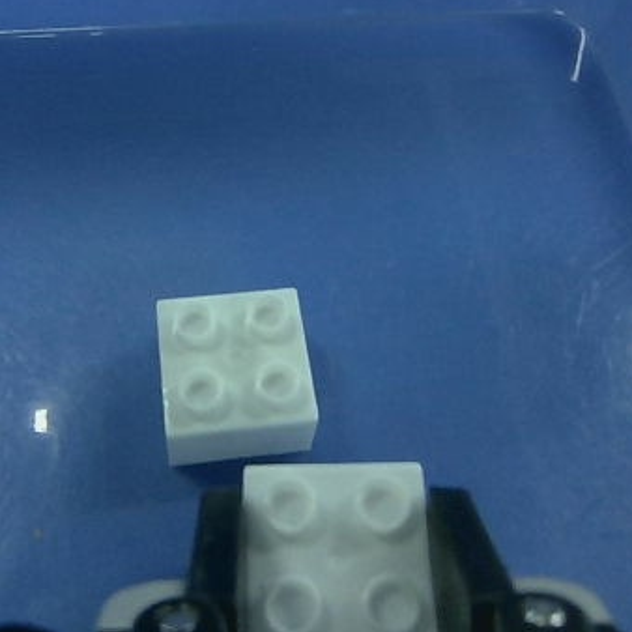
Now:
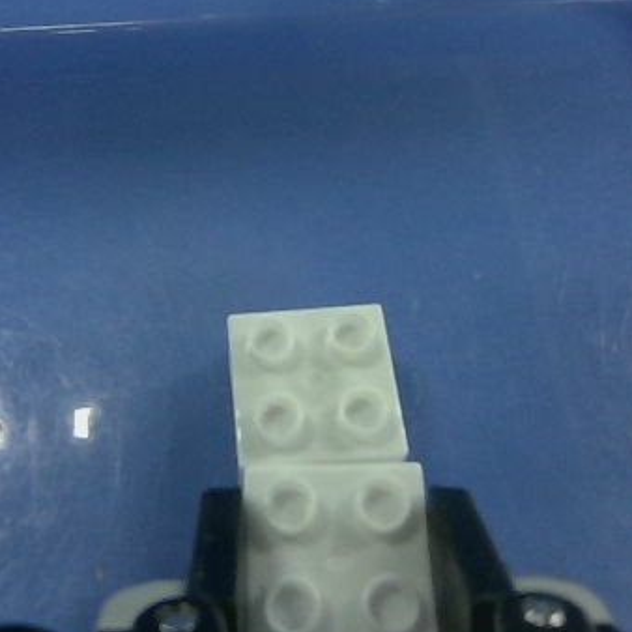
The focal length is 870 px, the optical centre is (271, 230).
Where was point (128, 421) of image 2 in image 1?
[66, 396]
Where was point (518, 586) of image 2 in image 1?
on the gripper
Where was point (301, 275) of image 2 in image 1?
[230, 263]
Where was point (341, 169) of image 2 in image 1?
[270, 166]
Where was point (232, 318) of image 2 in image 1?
[160, 303]
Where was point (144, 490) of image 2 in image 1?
[80, 458]
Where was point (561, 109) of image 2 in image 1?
[474, 112]
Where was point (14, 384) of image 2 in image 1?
out of view
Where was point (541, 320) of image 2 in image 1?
[448, 303]
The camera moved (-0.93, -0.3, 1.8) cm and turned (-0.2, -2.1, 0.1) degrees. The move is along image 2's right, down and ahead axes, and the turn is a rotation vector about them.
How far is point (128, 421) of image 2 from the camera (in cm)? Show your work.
Match in image 1: (66, 396)
Lens distortion: small
With the camera's turn undone = (66, 396) rotated by (0.2, 2.1, -0.1) degrees = (100, 392)
Shift in y = 392 - 421 = -29 px
Pixels from centre = 392 - 230 = 162 px
Depth = (focal length * move down - pixels from centre * move ahead) / shift = (870 * (-0.3) - 162 * 1.8) / (-29) = (-261 - 291.6) / (-29) = -552.6 / (-29) = 19.1 cm
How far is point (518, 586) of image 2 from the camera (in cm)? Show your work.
Match in image 1: it moves with the camera, so can't triangulate
Estimated depth ~ 16.4 cm
